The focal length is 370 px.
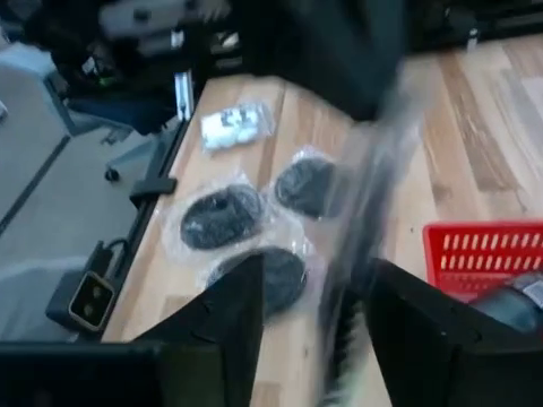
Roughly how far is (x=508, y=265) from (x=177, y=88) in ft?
1.650

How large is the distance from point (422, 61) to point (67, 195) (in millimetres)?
1939

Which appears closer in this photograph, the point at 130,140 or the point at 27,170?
the point at 130,140

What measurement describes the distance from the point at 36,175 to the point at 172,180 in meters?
2.093

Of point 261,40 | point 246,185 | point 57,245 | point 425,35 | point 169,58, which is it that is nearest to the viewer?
point 261,40

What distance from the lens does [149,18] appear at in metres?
0.146

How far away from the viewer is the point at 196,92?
61.0 cm

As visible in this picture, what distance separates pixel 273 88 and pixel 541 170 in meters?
0.372

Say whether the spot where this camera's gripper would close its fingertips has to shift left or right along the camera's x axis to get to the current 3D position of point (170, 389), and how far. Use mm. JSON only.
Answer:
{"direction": "left", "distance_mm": 23}

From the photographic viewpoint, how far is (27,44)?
612mm

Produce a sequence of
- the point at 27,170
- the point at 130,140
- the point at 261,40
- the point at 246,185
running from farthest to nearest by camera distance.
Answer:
the point at 27,170, the point at 130,140, the point at 246,185, the point at 261,40

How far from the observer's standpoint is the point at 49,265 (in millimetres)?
778

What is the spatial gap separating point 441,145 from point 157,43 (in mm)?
355

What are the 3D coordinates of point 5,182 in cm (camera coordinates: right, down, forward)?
(-157.1, -12.4, 218.2)

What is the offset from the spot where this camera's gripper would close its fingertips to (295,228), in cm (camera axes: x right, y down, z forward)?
(1.3, 0.8, 27.6)

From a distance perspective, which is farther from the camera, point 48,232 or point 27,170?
point 27,170

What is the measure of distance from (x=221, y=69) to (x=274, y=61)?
0.524 meters

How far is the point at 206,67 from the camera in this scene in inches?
24.62

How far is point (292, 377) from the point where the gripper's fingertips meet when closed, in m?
0.218

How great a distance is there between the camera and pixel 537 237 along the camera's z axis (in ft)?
0.896

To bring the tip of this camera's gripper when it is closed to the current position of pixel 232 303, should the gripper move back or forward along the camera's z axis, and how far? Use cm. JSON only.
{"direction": "back", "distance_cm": 3.6}

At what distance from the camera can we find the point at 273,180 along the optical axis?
0.440 metres

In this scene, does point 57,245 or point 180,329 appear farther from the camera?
point 57,245

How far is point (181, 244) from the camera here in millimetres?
407

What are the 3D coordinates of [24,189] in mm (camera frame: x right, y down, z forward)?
(-1398, -80, 2092)

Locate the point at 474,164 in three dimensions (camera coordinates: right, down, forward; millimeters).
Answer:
(218, -42, 388)

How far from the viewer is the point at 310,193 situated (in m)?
0.412
